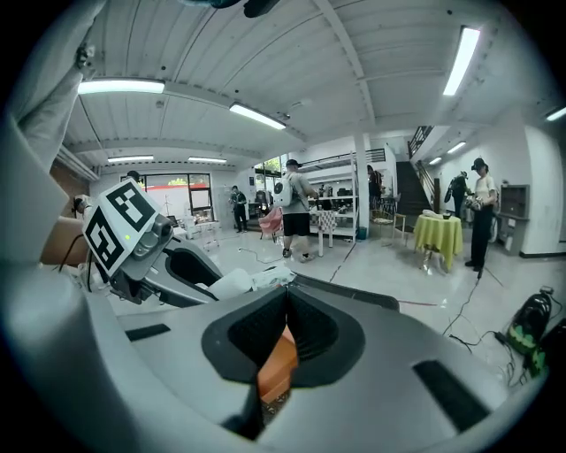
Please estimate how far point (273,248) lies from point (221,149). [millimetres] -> Roughly 3342 mm
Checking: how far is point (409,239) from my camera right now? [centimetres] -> Roughly 243.6 cm
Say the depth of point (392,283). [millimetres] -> Roughly 1308 mm
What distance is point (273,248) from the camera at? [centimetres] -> Roughly 299.8 cm
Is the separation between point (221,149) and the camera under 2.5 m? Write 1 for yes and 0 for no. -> 0
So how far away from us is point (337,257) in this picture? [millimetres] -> Roughly 2229 mm
